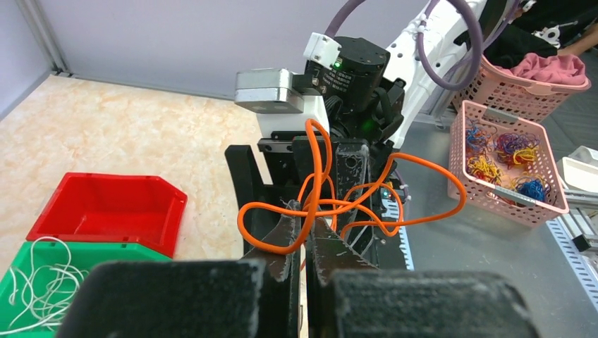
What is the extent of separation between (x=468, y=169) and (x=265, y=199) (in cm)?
55.8

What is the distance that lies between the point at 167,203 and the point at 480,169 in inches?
24.91

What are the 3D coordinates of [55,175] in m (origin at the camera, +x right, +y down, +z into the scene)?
(-0.459, 0.012, 0.556)

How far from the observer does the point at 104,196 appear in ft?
1.656

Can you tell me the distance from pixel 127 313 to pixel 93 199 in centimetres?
58.1

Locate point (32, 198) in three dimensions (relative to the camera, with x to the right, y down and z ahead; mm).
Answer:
(-469, 51, 520)

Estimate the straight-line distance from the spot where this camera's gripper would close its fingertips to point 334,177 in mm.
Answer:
87

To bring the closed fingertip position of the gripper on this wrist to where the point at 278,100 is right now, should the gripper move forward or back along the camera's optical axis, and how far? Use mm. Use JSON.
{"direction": "forward", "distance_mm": 53}

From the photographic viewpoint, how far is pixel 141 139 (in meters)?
0.646

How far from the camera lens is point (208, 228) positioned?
0.538 metres

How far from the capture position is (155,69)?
0.798 m

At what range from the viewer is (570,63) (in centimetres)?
78.5

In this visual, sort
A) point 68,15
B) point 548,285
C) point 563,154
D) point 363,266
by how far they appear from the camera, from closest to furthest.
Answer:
1. point 363,266
2. point 548,285
3. point 68,15
4. point 563,154

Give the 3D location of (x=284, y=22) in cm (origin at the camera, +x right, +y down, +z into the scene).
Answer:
(-4.5, -34.1, 70.3)

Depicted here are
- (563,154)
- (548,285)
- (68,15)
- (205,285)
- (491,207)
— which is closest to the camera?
(205,285)

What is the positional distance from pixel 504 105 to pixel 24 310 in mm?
1045

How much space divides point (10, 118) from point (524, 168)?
116.8cm

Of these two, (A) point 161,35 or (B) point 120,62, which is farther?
(B) point 120,62

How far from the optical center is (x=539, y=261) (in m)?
0.604

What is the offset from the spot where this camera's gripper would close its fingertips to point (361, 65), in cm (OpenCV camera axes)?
(5.0, -10.8, 11.3)

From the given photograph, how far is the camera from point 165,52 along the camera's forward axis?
0.762 m

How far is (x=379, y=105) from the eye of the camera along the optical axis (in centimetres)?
33.4

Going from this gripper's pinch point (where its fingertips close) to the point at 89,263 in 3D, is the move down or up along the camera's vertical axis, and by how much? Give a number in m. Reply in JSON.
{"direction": "down", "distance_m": 0.114}

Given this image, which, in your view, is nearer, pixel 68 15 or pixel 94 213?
pixel 94 213

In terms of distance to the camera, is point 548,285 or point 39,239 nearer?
point 39,239

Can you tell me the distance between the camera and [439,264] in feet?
1.851

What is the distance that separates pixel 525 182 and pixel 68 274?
2.773 ft
